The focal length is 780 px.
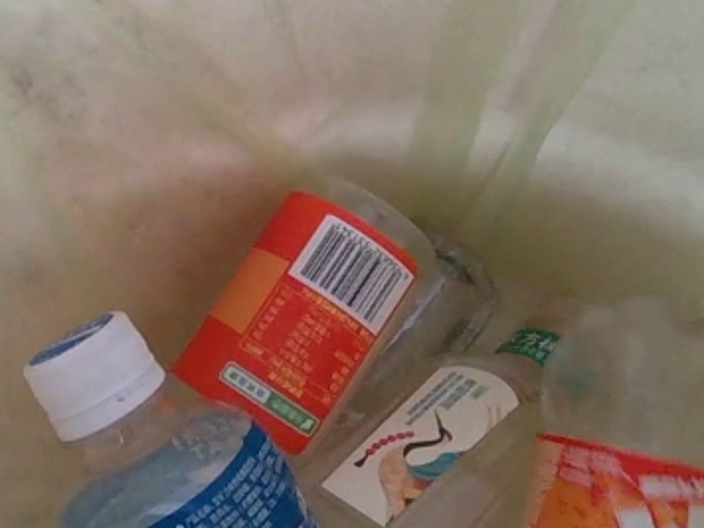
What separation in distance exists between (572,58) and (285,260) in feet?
0.304

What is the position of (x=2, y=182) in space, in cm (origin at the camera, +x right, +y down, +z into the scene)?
(-8.3, -1.9, 17.8)

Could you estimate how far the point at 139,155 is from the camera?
205mm

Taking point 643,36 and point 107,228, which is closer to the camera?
point 643,36

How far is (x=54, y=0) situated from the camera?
152mm

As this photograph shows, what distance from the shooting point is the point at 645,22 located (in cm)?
18.9

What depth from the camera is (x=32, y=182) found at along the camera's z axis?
0.185 metres

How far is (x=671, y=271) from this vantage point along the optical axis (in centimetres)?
24.5

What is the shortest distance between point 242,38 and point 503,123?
87 millimetres

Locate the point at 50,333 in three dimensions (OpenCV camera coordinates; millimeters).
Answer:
(-85, 19, 211)

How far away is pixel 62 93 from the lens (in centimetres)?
17.2

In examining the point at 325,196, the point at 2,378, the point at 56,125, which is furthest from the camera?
the point at 325,196

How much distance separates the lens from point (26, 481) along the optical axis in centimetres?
20.4

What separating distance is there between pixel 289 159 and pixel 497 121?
0.065 metres

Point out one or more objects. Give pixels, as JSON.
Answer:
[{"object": "red-label bottle", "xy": [307, 319]}]

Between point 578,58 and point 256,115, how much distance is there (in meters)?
0.088

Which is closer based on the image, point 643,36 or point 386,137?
point 643,36

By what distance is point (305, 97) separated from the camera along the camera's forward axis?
0.231 meters
